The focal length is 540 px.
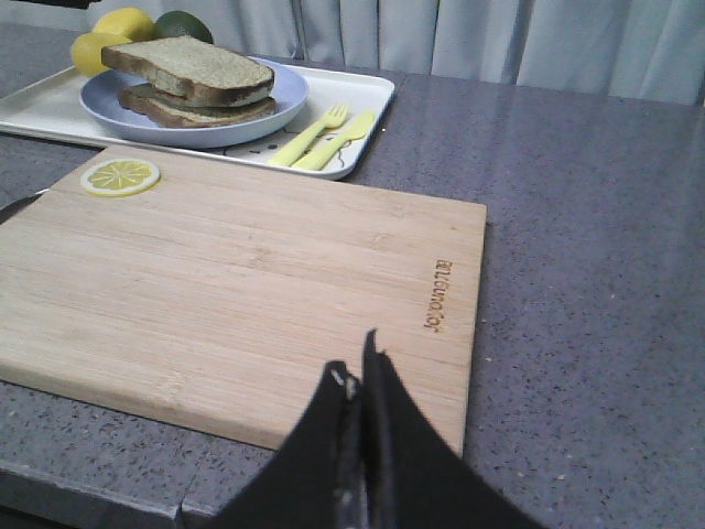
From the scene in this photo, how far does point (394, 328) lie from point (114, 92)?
43.9 cm

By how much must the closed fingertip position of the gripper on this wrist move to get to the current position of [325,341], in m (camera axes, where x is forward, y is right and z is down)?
(0.185, -0.016, 0.018)

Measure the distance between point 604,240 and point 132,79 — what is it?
0.505 meters

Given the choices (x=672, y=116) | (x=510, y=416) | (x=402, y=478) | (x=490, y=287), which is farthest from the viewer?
(x=672, y=116)

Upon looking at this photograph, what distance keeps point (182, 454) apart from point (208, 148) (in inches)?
12.26

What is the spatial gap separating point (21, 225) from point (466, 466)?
391 millimetres

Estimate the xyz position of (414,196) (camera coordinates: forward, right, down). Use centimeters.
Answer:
(43.4, 5.3, -4.4)

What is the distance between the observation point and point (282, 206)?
0.413 meters

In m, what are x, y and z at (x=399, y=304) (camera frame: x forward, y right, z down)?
(0.328, 0.030, 0.032)

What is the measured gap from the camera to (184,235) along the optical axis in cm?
37.8

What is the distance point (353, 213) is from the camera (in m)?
0.410

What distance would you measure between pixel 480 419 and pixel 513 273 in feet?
0.440

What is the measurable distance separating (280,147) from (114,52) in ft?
0.593

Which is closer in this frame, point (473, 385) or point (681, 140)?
point (473, 385)

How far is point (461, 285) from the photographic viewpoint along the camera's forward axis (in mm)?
345

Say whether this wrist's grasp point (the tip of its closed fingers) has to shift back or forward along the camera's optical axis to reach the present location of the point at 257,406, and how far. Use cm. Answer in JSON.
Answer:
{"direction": "forward", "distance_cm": 14.8}

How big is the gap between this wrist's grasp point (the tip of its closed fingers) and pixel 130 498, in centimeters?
17.8

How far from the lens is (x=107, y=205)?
1.326ft

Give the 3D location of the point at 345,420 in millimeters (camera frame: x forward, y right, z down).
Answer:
(88, -1, 27)

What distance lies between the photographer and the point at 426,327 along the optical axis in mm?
313

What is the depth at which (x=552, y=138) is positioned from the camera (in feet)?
1.919

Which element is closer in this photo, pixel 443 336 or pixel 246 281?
pixel 443 336

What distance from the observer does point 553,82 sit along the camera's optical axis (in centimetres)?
71.6

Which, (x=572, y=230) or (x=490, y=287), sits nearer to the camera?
(x=490, y=287)

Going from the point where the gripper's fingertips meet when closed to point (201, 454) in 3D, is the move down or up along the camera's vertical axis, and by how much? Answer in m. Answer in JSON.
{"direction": "down", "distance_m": 0.065}

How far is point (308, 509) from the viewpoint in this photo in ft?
0.211

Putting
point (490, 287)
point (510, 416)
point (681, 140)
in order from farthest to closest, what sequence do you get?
1. point (681, 140)
2. point (490, 287)
3. point (510, 416)
